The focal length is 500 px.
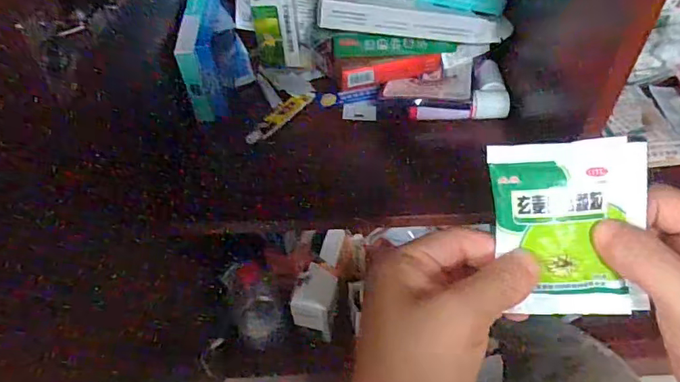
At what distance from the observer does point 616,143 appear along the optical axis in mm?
220

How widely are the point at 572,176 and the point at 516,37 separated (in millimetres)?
395

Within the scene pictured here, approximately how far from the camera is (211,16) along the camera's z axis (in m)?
0.577

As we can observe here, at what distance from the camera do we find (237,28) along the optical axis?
0.655 meters

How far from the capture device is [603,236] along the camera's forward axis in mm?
223

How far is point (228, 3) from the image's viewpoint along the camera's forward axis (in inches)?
25.50

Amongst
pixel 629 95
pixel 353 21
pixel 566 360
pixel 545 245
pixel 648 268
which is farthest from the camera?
pixel 566 360

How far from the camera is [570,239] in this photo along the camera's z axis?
0.230 meters

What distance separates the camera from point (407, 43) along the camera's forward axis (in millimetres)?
593

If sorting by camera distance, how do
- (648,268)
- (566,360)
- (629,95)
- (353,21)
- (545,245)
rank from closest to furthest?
(648,268) < (545,245) < (353,21) < (629,95) < (566,360)

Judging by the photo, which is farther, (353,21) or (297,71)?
(297,71)

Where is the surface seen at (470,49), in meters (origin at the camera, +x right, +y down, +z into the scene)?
(0.163, -0.179, 0.608)

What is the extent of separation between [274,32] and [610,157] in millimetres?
486

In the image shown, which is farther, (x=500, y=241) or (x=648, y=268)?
(x=500, y=241)

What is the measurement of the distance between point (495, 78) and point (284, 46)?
0.268m

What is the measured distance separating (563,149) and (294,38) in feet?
1.536

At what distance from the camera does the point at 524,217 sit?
0.758 feet

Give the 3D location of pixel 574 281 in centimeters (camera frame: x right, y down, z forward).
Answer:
(10.9, 4.2, 23.3)

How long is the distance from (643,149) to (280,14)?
0.484 metres

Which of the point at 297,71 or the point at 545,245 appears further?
the point at 297,71

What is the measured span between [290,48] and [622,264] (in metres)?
0.505

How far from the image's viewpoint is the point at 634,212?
0.224 meters

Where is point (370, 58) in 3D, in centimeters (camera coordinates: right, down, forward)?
(3.6, -15.9, 58.6)
